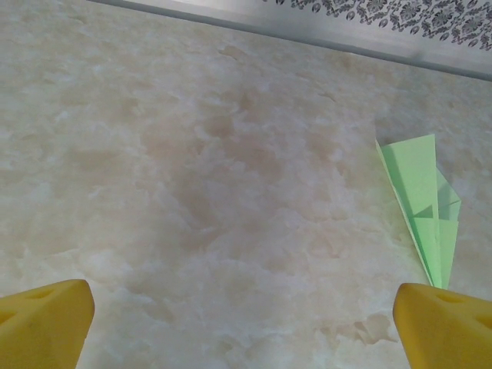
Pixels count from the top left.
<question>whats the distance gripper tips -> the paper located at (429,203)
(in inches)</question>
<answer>12.8 in</answer>
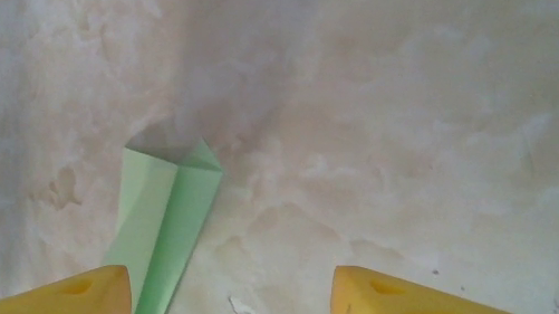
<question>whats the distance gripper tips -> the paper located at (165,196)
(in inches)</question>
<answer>5.3 in</answer>
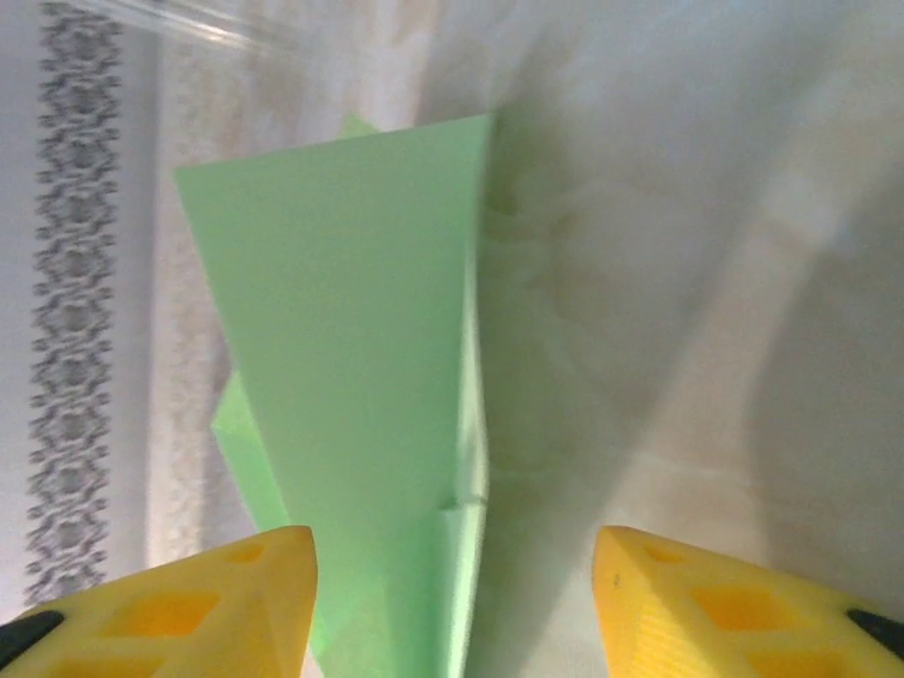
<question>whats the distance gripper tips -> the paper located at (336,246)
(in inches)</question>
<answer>2.6 in</answer>
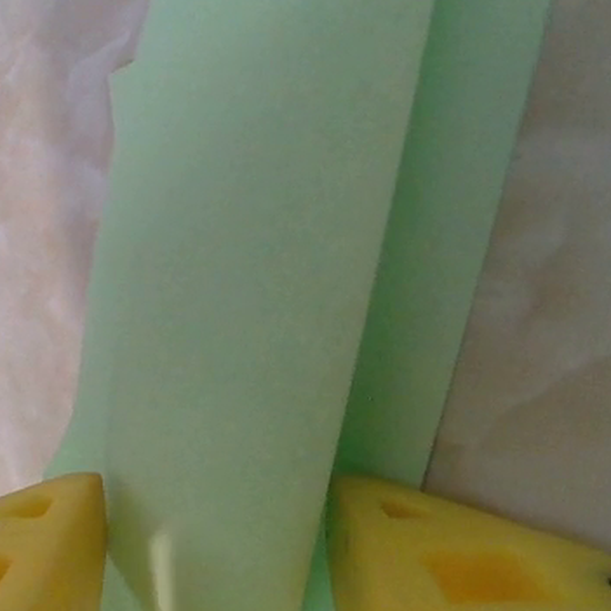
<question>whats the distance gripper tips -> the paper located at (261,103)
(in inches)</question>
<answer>2.1 in</answer>
